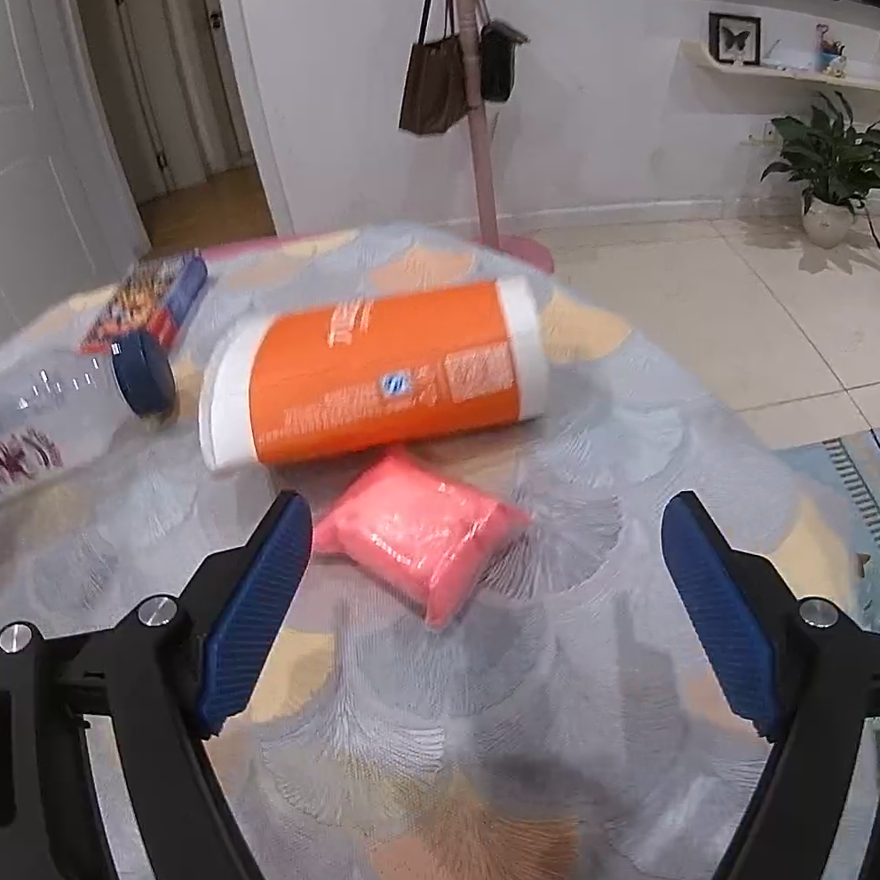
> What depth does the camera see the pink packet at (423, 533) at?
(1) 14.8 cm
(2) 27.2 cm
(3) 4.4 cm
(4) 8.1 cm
1
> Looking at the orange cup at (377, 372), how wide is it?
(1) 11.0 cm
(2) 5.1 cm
2
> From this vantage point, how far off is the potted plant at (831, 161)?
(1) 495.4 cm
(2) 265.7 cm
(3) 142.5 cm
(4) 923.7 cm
3
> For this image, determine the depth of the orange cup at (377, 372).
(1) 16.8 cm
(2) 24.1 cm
1
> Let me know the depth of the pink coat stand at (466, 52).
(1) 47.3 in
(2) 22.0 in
1
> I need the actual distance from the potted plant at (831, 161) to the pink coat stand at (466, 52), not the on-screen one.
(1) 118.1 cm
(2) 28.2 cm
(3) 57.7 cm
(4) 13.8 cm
1
